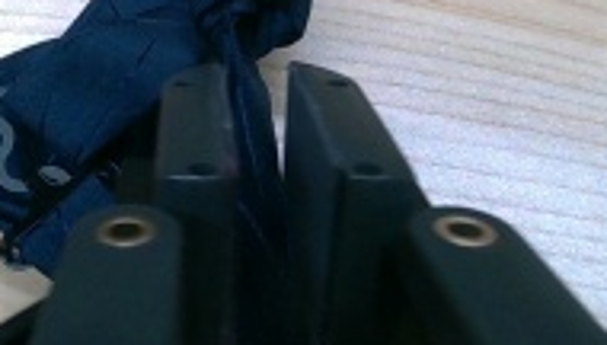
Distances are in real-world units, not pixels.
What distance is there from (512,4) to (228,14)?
0.243 ft

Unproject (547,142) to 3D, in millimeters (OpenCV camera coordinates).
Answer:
(45, -6, 138)

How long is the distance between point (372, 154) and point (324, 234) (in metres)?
0.011

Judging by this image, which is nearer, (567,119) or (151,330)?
(151,330)

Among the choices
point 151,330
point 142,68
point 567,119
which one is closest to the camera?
point 151,330

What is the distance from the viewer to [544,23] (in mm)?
147

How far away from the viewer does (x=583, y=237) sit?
13.2cm

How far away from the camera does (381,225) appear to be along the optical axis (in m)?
0.078

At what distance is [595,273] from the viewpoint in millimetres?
130

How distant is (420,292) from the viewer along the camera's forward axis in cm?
7.0

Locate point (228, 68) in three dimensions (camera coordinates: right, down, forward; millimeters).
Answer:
(-11, -15, 97)

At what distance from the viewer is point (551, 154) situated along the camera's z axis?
0.449 ft

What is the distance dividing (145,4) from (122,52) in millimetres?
15

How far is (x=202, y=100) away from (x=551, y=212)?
0.074 meters

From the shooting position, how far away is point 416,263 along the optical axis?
2.80 inches

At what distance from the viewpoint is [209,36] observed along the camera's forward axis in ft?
0.323

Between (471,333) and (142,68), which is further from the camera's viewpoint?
(142,68)
